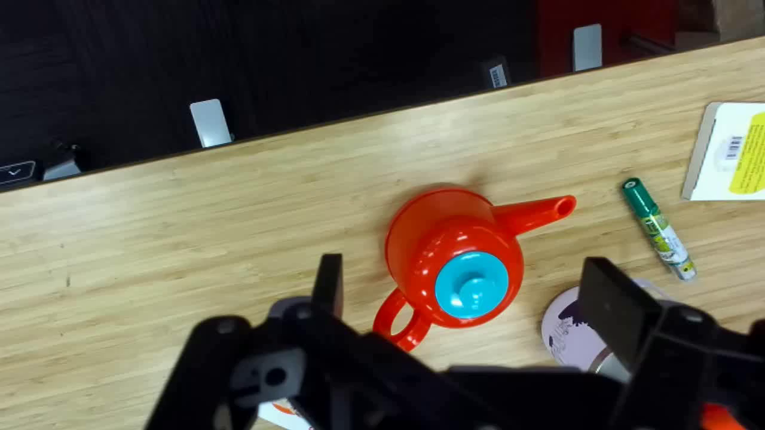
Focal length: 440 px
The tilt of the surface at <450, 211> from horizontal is 83 degrees.
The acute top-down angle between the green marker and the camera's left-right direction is 50 degrees.
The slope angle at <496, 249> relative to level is 25 degrees.
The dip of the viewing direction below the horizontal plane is 68 degrees.
